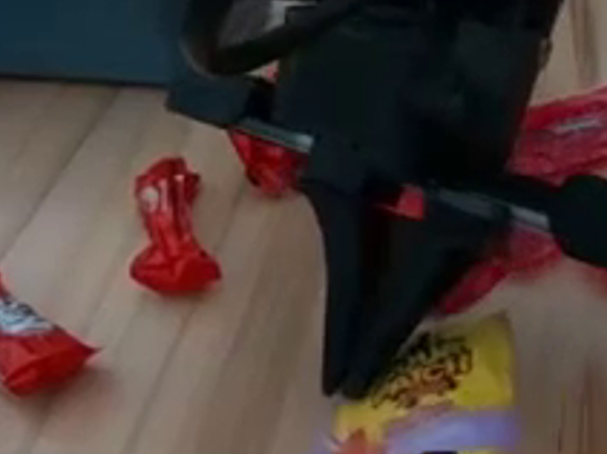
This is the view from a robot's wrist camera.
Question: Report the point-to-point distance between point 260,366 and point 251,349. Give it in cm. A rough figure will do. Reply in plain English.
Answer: I'd say 1 centimeter.

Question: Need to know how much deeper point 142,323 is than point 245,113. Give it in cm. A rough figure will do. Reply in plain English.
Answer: About 7 centimeters.

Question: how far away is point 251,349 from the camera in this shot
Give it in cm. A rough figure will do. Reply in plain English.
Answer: Maybe 37 centimeters.

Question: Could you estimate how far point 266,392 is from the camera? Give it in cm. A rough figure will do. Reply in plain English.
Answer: It's about 35 centimeters away.

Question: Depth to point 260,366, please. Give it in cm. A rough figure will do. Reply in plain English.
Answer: It's about 36 centimeters away.

